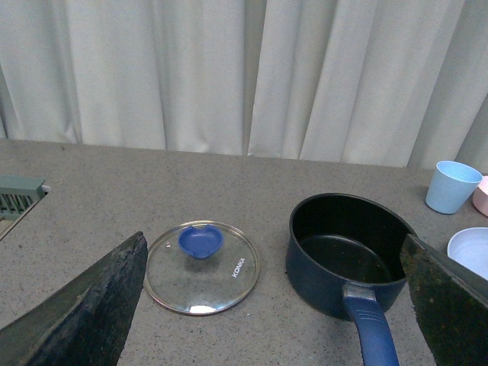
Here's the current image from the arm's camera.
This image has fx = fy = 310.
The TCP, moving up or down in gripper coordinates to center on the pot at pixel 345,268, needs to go 25.9 centimetres down.
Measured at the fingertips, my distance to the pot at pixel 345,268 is 38.5 centimetres.
